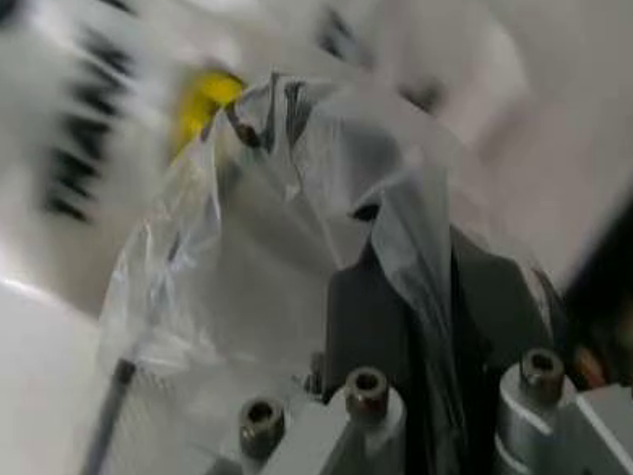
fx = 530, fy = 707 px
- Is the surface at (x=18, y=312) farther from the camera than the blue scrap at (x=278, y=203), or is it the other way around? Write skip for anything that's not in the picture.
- skip
